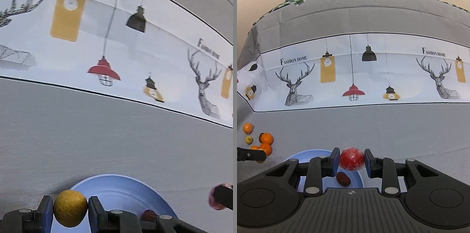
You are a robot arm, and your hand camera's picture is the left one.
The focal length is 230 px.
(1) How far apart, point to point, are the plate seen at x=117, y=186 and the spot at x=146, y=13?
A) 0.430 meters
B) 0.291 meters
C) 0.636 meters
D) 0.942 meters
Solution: A) 0.430 meters
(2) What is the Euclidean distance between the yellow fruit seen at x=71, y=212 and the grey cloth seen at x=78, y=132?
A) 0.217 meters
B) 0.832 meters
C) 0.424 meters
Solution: A) 0.217 meters
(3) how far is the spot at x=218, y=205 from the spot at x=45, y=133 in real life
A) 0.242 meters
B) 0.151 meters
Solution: A) 0.242 meters
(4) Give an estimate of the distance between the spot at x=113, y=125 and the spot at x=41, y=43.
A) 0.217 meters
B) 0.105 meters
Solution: A) 0.217 meters
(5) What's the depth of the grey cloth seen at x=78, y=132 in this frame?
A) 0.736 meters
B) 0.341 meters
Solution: B) 0.341 meters
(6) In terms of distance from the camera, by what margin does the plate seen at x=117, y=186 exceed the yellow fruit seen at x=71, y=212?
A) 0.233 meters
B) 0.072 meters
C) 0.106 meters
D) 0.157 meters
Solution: D) 0.157 meters
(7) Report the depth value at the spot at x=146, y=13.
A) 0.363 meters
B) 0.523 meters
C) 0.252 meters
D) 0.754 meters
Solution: B) 0.523 meters
